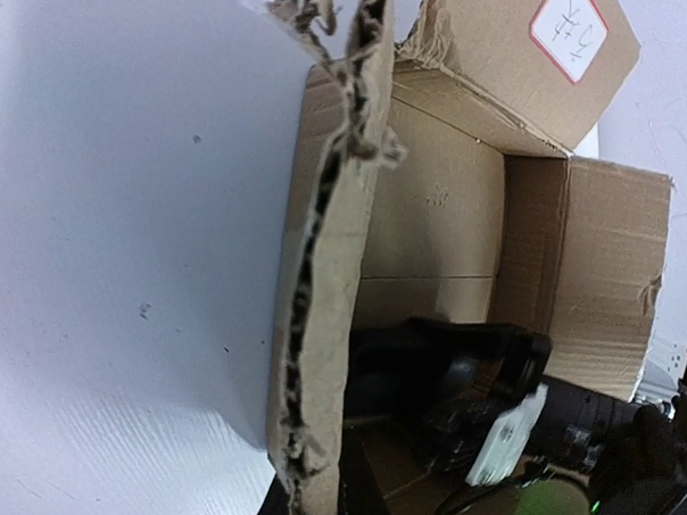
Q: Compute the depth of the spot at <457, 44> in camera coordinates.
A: Roughly 6.8 inches
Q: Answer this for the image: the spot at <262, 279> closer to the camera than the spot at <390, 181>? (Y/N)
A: Y
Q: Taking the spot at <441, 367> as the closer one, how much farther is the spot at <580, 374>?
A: Roughly 2.9 inches
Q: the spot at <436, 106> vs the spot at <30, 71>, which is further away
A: The spot at <436, 106>
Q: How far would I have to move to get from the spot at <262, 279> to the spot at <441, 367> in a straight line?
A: Roughly 5.1 inches
